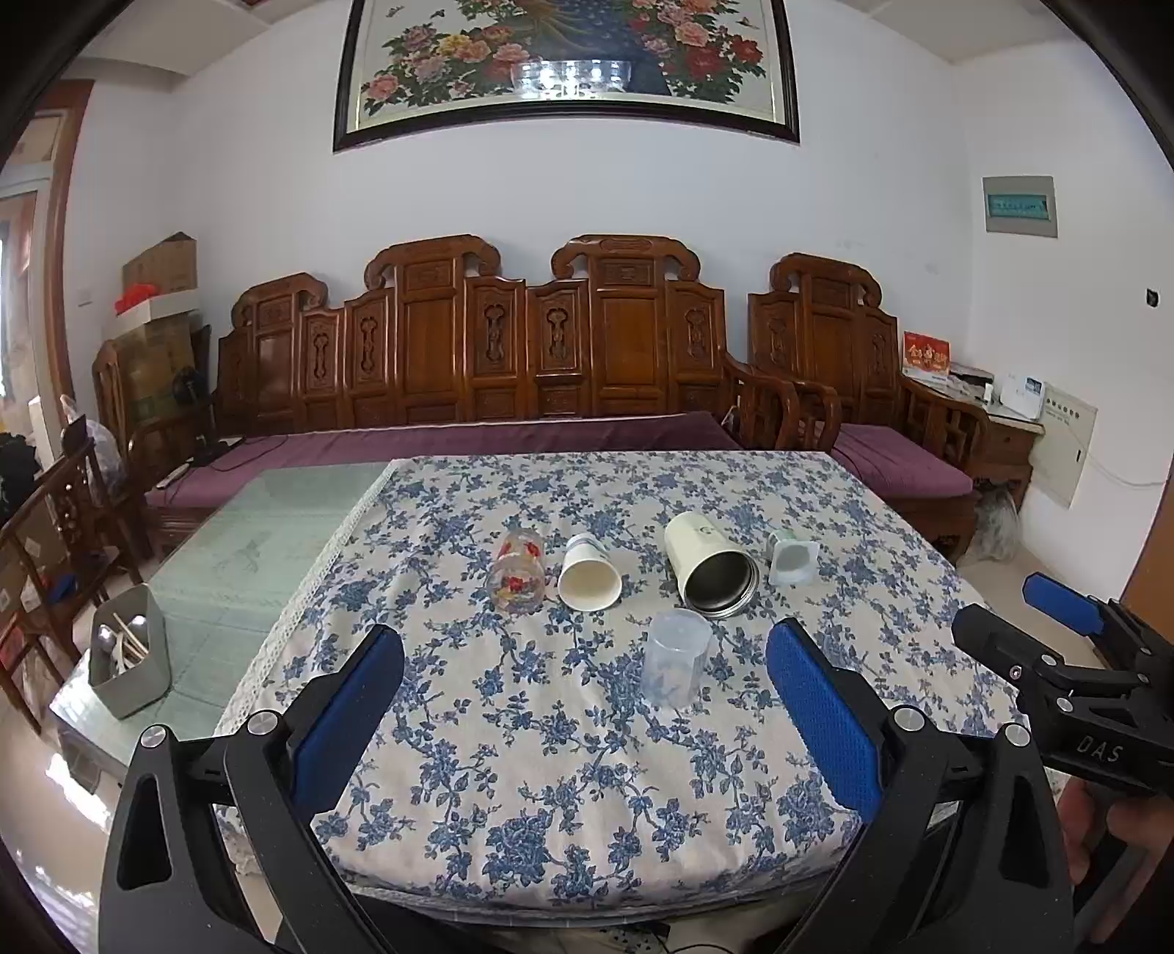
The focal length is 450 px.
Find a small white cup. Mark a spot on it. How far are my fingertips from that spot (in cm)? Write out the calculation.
Where the fingertips would meet: at (585, 616), depth ≈ 13.1 cm
Small white cup: at (588, 581), depth ≈ 50.3 cm
Forward = object depth − fingertip depth = 50.3 − 13.1 = 37.2 cm
Right of the fingertips ≈ 0.3 cm
Down from the fingertips ≈ 5.8 cm
Total distance = √(forward² + right² + down²) = √(37.2² + 0.3² + 5.8²) = 37.7 cm
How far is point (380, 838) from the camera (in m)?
0.251
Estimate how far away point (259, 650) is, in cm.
41.6
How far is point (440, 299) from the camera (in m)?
1.437
